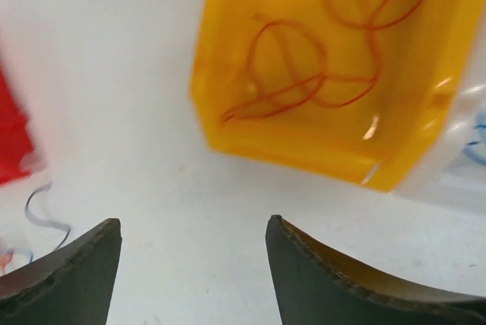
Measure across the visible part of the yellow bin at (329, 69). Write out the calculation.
True span ~ 12.1 cm
Edges: (192, 91), (456, 91)
Span in the image = 456 - 192 = 264 px
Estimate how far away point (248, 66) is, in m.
0.240
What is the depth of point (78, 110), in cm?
30.8
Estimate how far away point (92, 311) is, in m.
0.107
